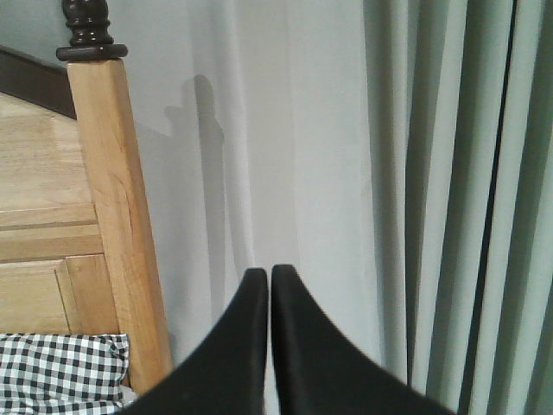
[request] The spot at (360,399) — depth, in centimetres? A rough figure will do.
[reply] Roughly 6 centimetres.
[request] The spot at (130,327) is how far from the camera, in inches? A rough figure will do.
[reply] 28 inches, roughly.
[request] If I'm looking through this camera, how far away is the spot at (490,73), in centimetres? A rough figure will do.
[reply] Roughly 79 centimetres.
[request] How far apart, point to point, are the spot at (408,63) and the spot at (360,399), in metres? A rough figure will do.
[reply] Just about 0.81 metres.
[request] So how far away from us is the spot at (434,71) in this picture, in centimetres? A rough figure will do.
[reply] Close to 79 centimetres.
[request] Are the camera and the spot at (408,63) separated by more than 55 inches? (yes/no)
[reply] No.
